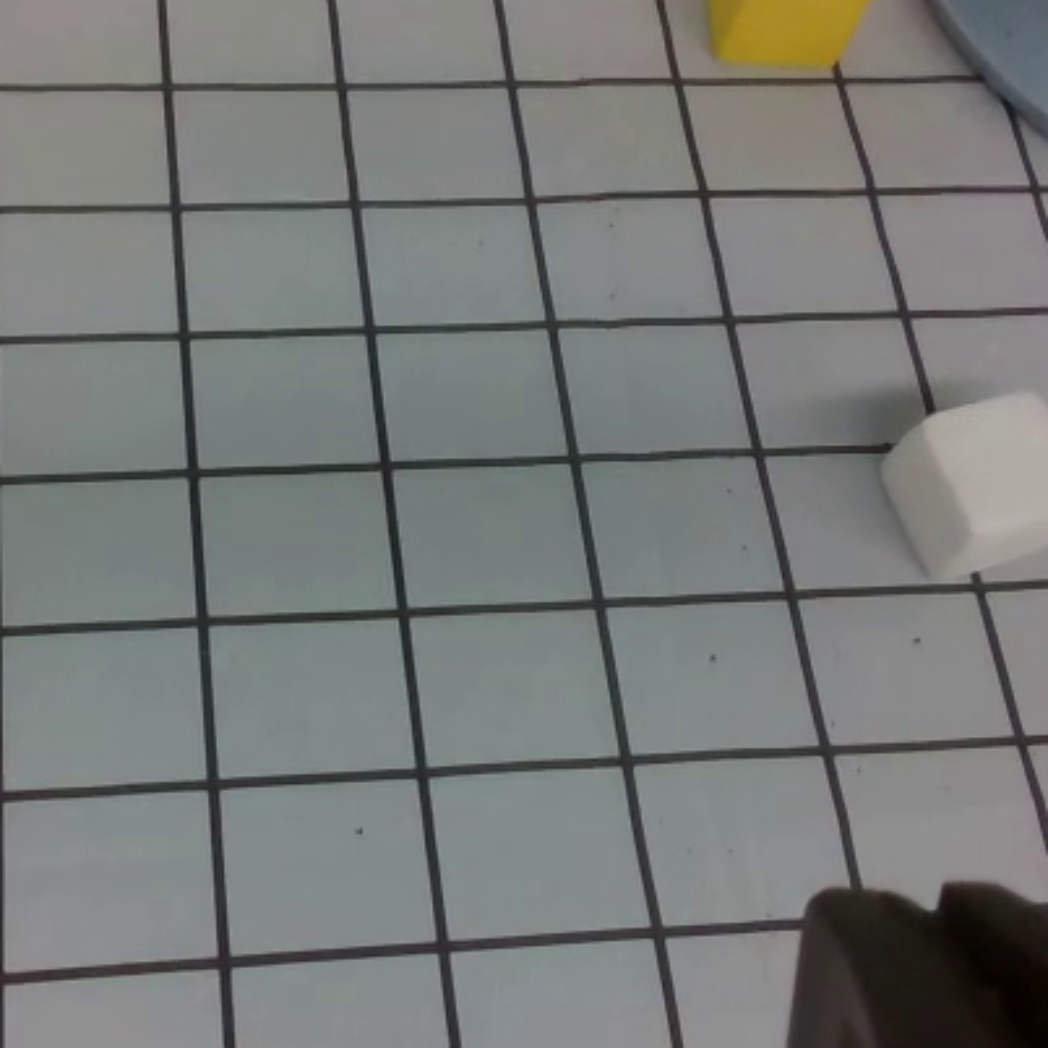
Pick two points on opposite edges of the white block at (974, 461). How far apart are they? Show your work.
Physical span ~ 4.5 cm
Edges: (949, 410), (1022, 557)
Span in the image = sqrt((1022 - 949)**2 + (557 - 410)**2) = 164 px
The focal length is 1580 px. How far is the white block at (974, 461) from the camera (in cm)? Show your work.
Depth = focal length * physical span / span in the image = 1580 * 4.5 / 164 = 43.4 cm
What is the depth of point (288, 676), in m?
0.406
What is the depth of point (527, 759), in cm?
40.3
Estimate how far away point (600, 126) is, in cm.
49.9
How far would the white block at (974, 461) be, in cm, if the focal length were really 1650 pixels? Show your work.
Depth = focal length * physical span / span in the image = 1650 * 4.5 / 164 = 45.3 cm
